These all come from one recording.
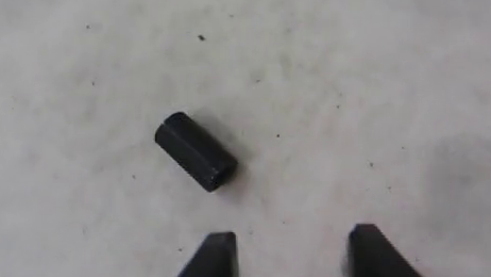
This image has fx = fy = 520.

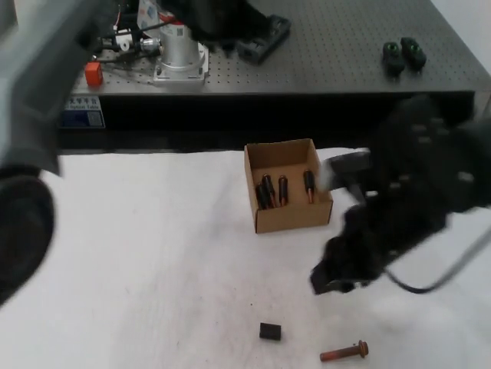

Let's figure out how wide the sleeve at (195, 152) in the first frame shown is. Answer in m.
0.02 meters
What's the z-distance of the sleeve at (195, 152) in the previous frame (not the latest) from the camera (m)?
0.23 meters
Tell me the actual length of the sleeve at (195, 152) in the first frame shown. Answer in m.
0.04 meters
